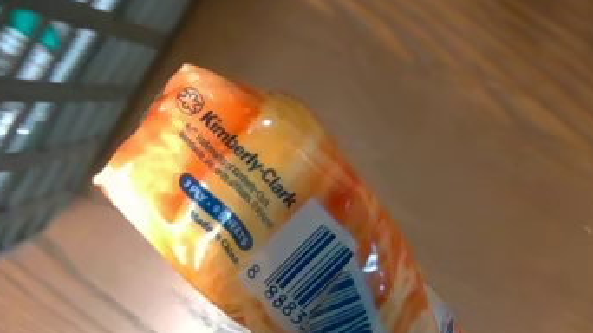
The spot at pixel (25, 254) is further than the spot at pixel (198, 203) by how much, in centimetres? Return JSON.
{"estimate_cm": 33.3}
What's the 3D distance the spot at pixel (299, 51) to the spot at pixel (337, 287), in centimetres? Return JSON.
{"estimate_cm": 31.3}
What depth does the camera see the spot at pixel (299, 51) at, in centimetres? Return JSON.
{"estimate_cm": 38.0}
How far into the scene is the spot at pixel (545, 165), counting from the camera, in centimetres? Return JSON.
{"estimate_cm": 36.0}
